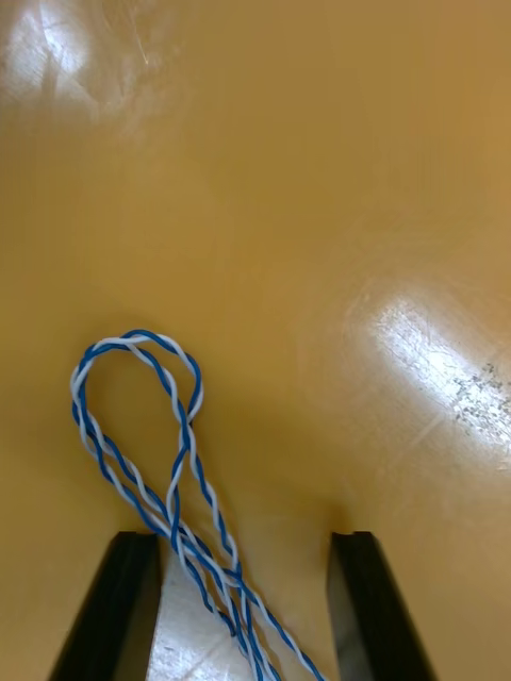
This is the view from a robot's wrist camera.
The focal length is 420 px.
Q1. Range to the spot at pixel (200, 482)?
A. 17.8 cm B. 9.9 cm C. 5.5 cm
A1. B.

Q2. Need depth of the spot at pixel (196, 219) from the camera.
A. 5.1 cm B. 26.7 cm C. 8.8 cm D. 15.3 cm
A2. C.

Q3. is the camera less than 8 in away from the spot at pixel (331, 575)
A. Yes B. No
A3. A.

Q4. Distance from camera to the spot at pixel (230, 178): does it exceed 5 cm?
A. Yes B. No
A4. A.

